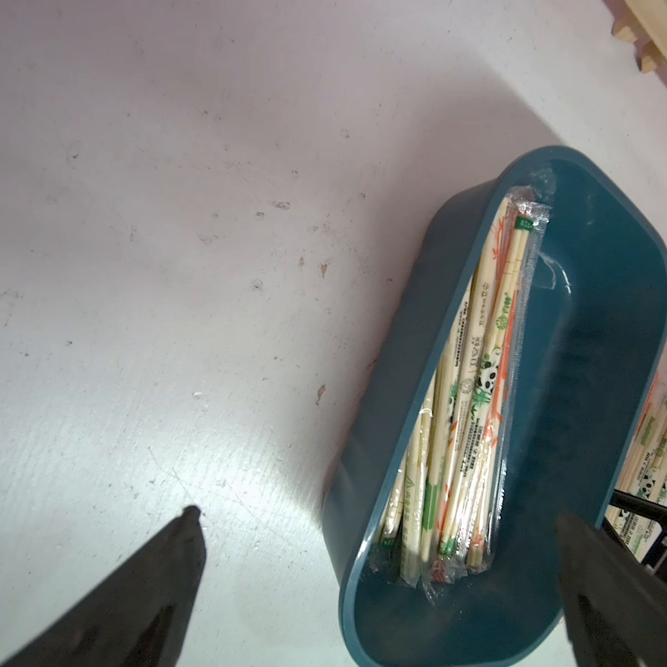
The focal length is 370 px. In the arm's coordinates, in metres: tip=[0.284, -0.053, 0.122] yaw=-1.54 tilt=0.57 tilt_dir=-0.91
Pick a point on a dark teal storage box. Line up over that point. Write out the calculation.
Dark teal storage box: pixel (601, 302)
Spot straight below the gripper: (276, 405)
Error right in the picture ≈ 0.224 m
Error up in the picture ≈ 0.042 m
Picture right, in the arm's axes = (cos(yaw), sin(yaw)) = (cos(-1.54), sin(-1.54)) = (0.031, -1.000)
Picture up, in the arm's axes = (-sin(yaw), cos(yaw)) = (1.000, 0.031)
Move = error right × picture right + error up × picture up = 0.224 × (0.031, -1.000) + 0.042 × (1.000, 0.031) = (0.049, -0.223) m
New position = tip + move = (0.284, -0.053) + (0.049, -0.223) = (0.333, -0.276) m
Length of the move = √(0.049² + (-0.223)²) = 0.228 m
Lined up to begin with (within 0.02 m)? 0.228 ≥ 0.02, so no
